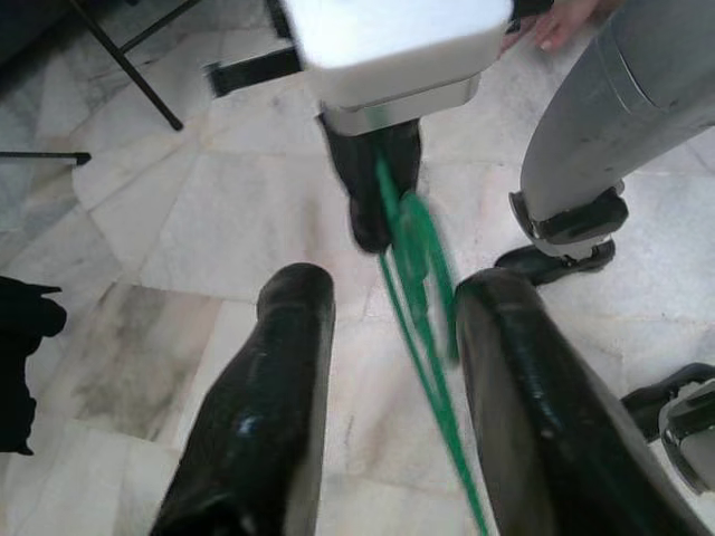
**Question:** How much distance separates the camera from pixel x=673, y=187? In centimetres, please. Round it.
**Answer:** 73

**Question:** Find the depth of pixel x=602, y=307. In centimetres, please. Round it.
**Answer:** 73

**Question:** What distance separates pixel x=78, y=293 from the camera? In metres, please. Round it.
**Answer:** 1.05

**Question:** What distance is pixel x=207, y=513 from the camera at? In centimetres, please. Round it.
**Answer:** 6

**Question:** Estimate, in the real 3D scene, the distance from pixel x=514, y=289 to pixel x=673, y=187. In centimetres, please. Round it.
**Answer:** 81

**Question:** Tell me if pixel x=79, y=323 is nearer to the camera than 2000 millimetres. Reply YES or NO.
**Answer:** YES

